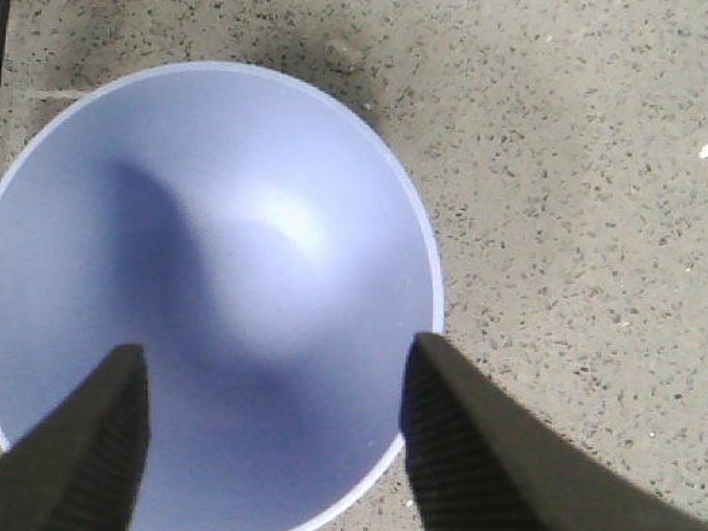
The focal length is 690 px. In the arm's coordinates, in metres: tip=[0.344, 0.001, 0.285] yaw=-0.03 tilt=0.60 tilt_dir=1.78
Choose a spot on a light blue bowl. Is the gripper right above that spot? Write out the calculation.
Light blue bowl: pixel (207, 215)
Going straight down, the gripper lands at: (343, 372)
Error right in the picture: about -0.052 m
Error up in the picture: about 0.062 m
Picture right, in the arm's axes = (cos(yaw), sin(yaw)) = (cos(-0.03), sin(-0.03)) = (1.000, -0.030)
Picture up, in the arm's axes = (-sin(yaw), cos(yaw)) = (0.030, 1.000)
Move = error right * picture right + error up * picture up = -0.052 * (1.000, -0.030) + 0.062 * (0.030, 1.000) = (-0.050, 0.064) m
Goal = tip + move = (0.344, 0.001) + (-0.050, 0.064) = (0.294, 0.065) m
Length of the move = sqrt((-0.050)^2 + 0.064^2) = 0.081 m
Lined up (within 0.02 m)? 0.081 >= 0.02, so no
